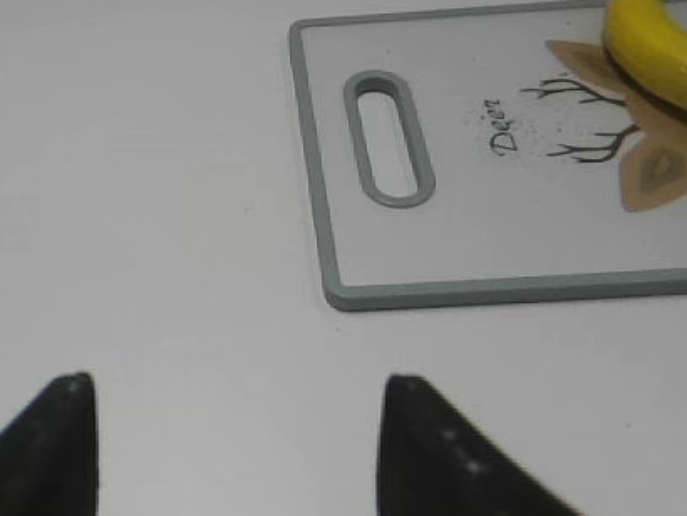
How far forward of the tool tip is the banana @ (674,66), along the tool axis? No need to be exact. Approximately 351 mm.
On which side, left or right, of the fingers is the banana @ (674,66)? Right, as far as I can tell.
